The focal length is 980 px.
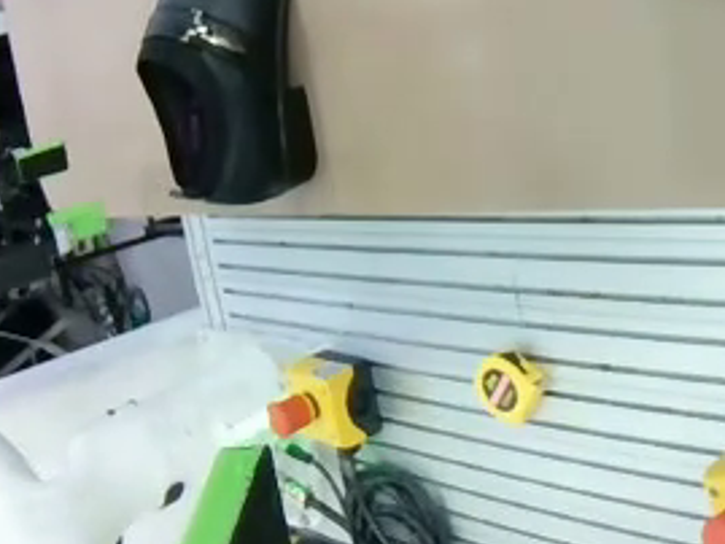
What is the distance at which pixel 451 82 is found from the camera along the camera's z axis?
0.589m

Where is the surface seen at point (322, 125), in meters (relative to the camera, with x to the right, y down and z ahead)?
(-0.030, -0.105, 0.698)

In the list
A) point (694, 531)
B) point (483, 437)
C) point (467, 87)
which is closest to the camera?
point (467, 87)

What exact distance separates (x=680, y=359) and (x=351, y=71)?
12.44 inches

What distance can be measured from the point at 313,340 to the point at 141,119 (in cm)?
29.9

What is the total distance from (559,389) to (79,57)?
581 millimetres

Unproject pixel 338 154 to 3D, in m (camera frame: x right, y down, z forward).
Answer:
(-0.018, -0.083, 0.695)

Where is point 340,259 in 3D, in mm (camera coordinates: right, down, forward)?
(-22, -12, 966)

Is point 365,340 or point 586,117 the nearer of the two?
point 586,117

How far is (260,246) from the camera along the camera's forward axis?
107.2 cm

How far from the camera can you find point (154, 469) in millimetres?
991

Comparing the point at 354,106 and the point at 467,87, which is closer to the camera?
the point at 467,87

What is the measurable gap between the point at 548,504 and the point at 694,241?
0.314 m

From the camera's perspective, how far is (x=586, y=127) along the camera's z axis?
52.4 centimetres

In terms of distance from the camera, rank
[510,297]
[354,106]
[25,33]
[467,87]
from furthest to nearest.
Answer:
[25,33] → [510,297] → [354,106] → [467,87]

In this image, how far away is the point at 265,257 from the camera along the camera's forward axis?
1065 millimetres

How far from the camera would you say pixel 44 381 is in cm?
217.1

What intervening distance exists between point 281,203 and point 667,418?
1.121 ft

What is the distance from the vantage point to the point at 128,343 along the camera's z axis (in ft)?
7.889

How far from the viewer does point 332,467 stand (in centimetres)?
104.0

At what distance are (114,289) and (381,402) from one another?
2.623 meters

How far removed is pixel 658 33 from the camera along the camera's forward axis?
0.470 metres

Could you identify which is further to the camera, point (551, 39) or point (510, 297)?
point (510, 297)
